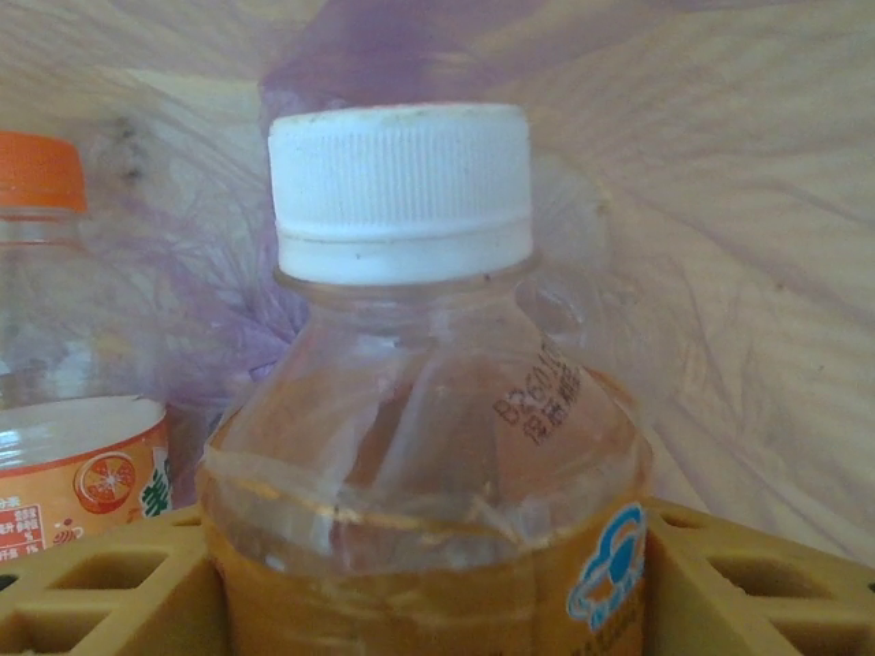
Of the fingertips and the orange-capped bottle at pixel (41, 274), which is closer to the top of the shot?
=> the orange-capped bottle at pixel (41, 274)
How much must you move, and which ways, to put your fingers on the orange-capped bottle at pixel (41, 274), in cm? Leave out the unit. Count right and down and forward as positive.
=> (-9.8, -2.5, 5.3)
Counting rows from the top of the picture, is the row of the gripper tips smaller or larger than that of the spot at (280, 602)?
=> smaller
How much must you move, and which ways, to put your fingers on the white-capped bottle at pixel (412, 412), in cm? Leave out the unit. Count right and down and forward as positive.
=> (-0.3, -3.1, -1.2)
